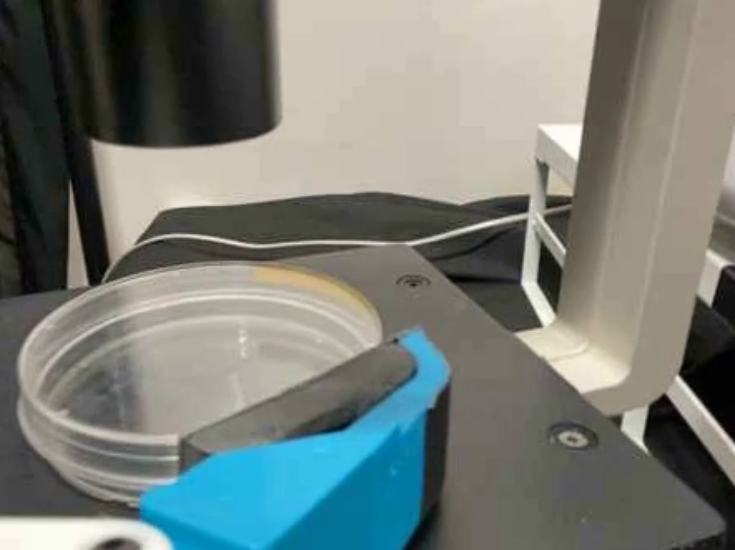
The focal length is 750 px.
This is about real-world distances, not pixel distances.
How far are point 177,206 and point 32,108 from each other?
194 mm

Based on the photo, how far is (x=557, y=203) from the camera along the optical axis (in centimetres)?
70.6

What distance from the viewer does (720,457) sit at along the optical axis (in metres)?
0.36

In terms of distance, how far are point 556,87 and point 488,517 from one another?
795 millimetres

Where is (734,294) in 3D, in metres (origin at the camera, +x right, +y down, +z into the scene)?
(0.162, 0.009, 0.334)

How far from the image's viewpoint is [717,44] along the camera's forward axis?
19.5 cm

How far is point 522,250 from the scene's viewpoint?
758 mm

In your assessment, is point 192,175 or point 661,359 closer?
point 661,359

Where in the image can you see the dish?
(208, 344)

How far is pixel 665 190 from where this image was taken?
212 millimetres

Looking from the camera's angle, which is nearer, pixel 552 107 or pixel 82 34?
pixel 82 34

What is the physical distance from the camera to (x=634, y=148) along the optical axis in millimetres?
220

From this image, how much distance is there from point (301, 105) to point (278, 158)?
6.9cm

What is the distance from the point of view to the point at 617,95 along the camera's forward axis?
0.22 metres

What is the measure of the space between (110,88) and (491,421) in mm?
122

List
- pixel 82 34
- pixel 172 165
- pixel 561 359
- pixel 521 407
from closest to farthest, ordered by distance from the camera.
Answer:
pixel 82 34
pixel 521 407
pixel 561 359
pixel 172 165

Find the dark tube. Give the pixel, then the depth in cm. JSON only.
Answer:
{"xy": [175, 37], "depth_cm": 14.4}

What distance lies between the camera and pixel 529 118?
2.943ft

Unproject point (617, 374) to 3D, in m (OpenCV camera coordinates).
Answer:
(0.078, 0.031, 0.235)
